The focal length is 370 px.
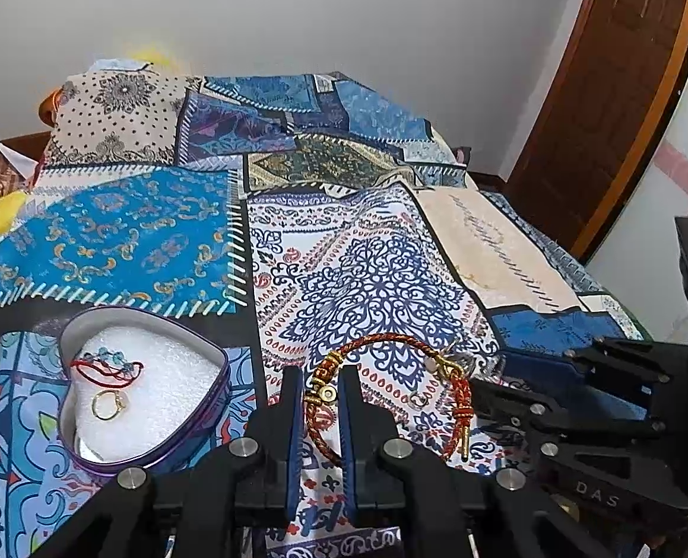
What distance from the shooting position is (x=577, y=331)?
0.262 meters

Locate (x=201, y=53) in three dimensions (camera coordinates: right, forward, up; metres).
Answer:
(-0.531, 1.126, 0.873)

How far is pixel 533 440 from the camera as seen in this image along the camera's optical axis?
0.409 ft

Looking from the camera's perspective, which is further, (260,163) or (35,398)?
(260,163)

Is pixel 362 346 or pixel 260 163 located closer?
pixel 362 346

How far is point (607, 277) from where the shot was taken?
1.072m

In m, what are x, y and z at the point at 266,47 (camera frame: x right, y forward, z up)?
(-0.294, 1.213, 0.923)

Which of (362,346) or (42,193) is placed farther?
(42,193)

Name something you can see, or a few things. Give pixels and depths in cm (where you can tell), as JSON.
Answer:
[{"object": "red bracelet", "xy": [384, 346]}, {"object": "heart-shaped tin", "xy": [197, 420], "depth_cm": 15.7}]

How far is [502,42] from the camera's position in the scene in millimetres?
1500

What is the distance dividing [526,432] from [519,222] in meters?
0.365

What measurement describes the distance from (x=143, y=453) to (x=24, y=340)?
0.416ft

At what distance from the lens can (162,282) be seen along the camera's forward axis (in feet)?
0.816

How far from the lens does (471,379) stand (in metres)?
0.184

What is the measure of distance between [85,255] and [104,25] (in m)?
1.297

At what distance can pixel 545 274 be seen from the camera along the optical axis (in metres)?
0.347

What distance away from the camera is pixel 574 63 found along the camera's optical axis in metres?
1.499

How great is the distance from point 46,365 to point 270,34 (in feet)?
4.714
